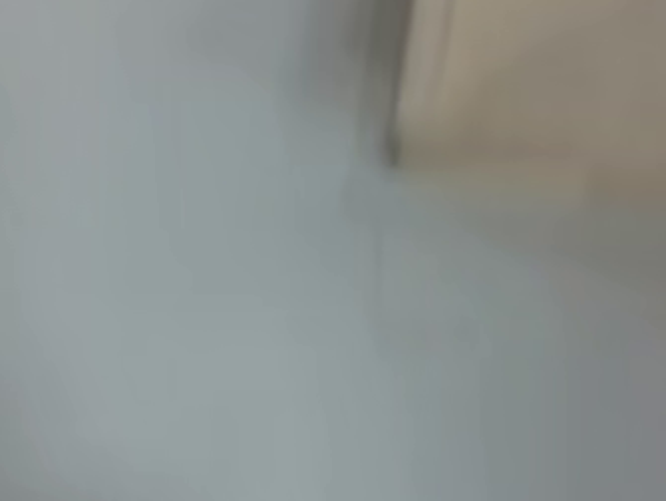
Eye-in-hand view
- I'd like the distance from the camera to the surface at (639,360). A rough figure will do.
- 40 centimeters
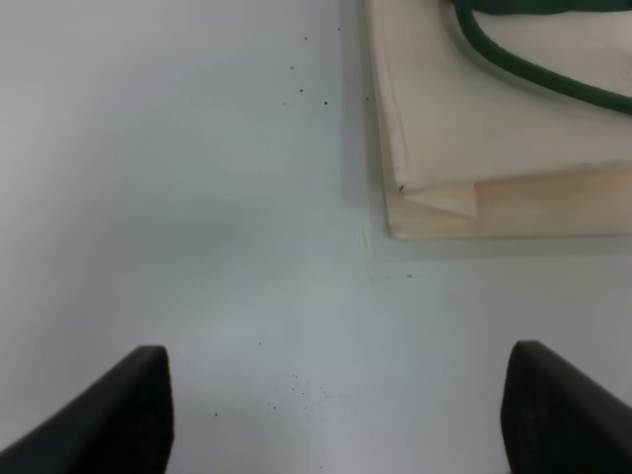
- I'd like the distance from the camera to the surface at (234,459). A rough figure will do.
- 34 centimeters
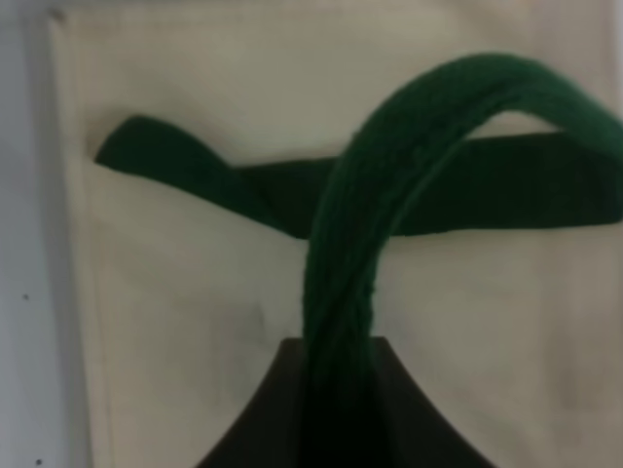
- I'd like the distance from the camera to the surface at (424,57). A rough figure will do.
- 32 centimeters
